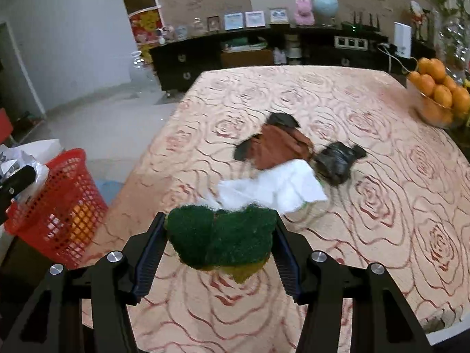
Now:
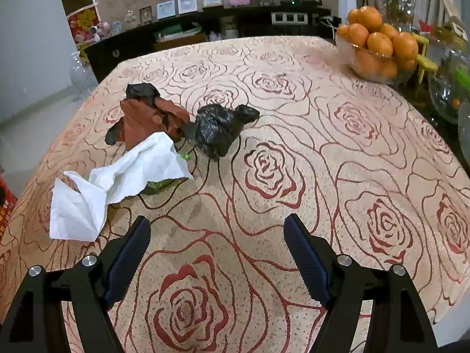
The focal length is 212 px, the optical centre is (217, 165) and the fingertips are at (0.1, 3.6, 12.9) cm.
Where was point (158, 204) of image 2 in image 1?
[298, 219]
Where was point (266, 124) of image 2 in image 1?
[366, 160]
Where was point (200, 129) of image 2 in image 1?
[336, 163]
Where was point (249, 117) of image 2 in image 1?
[359, 155]
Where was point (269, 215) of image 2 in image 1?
[376, 231]
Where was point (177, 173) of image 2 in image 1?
[322, 196]
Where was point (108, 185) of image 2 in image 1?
[268, 201]
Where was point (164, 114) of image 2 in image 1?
[300, 144]
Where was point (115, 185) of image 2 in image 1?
[274, 202]
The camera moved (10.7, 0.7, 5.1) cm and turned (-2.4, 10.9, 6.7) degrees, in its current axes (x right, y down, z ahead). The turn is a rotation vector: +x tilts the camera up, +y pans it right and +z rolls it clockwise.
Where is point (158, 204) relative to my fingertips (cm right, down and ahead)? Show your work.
Same point in image 1: (298, 219)
Lens distortion: too large to triangulate
Depth ≈ 18.5 cm
Right of the camera ≈ -5.4 cm
Down from the camera ≈ 3.6 cm
Offset = (right, down, depth) − fingertips = (-5.4, 3.6, 18.5) − (0.1, 3.6, 12.9) = (-5.5, 0.0, 5.6) cm
Between the fingers? no
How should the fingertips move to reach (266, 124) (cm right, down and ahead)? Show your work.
Same point in image 1: (366, 160)
Lens distortion: too large to triangulate
Depth ≈ 24.4 cm
Right of the camera ≈ 5.9 cm
Down from the camera ≈ -4.9 cm
Offset = (right, down, depth) − fingertips = (5.9, -4.9, 24.4) − (0.1, 3.6, 12.9) = (5.8, -8.5, 11.5) cm
Between the fingers? no
